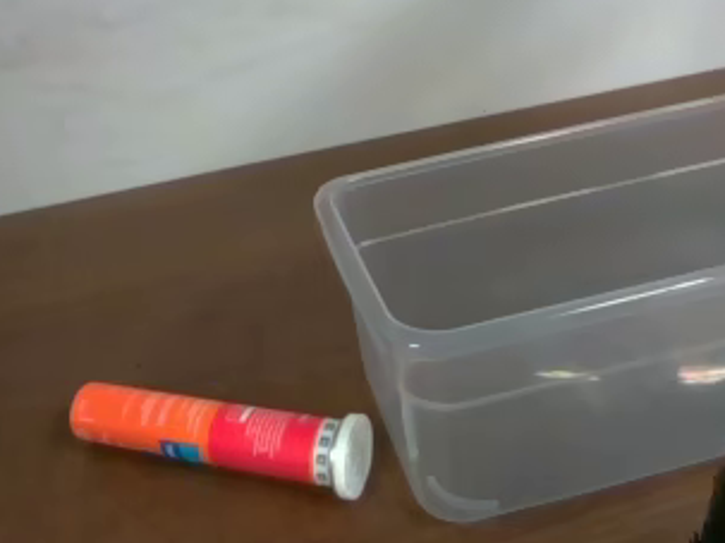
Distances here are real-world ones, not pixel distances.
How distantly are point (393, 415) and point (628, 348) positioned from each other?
0.089 meters

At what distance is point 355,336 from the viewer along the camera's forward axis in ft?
1.377

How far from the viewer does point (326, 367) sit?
1.312 feet

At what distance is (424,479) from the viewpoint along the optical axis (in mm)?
296

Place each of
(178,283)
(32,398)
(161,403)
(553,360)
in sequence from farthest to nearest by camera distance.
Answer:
(178,283) → (32,398) → (161,403) → (553,360)

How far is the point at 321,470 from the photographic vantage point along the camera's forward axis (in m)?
0.312

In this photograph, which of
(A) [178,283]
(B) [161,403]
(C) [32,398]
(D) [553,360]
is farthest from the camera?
(A) [178,283]

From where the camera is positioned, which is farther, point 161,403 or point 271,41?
point 271,41

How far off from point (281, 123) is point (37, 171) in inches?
7.79

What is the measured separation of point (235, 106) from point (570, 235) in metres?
0.321

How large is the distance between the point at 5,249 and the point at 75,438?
238 mm

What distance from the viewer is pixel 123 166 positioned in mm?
617

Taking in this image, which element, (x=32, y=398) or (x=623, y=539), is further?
(x=32, y=398)

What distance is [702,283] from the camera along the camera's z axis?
27.0 centimetres

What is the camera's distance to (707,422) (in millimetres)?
320

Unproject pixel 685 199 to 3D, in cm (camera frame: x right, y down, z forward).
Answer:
(16.6, -3.7, 40.4)

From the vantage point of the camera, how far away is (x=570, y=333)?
0.272 meters

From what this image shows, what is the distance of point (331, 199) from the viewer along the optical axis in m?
0.344

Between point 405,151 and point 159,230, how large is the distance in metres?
0.207

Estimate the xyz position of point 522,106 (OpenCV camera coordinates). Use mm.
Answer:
(138, -144, 675)

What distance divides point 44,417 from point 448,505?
214 mm

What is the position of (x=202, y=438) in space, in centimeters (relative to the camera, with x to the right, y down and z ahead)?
(-6.8, 7.1, 33.0)

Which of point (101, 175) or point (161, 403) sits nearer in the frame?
point (161, 403)
